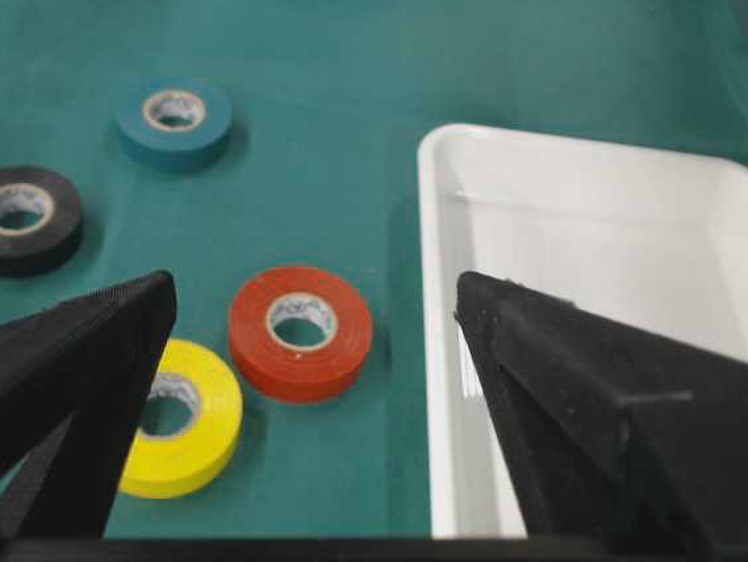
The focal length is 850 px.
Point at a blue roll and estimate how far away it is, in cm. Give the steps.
Position in the image: (174, 121)
Opposite edges: (118, 125), (230, 125)
Apparent size = 230 - 118 = 112 px
Real size ≈ 6.5 cm
Distance from the camera = focal length * real size / apparent size = 850 * 6.5 / 112 = 49.3 cm
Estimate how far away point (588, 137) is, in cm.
57.7
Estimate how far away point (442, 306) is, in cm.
41.3
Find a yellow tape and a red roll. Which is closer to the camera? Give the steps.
Yellow tape: at (168, 466), depth ≈ 36.5 cm
Red roll: at (288, 371), depth ≈ 40.5 cm
Comparison: 36.5 < 40.5
Closer: yellow tape
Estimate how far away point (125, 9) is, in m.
0.59
